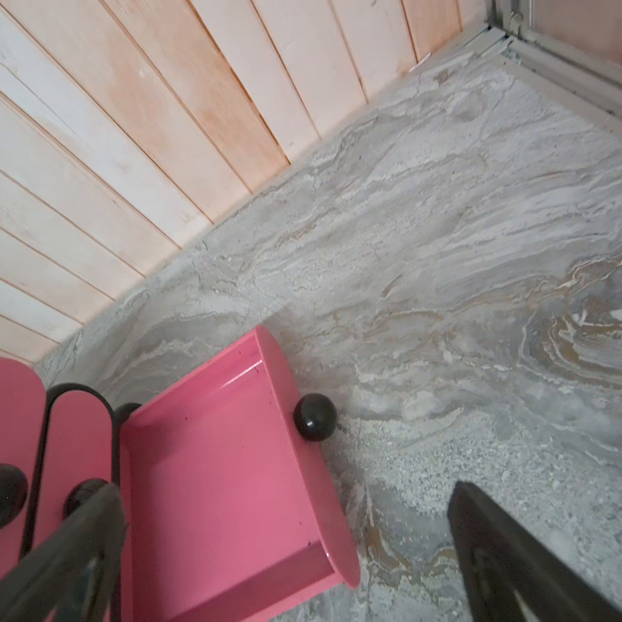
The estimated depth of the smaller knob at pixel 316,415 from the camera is twenty-four centimetres.
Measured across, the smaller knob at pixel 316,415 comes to three centimetres.
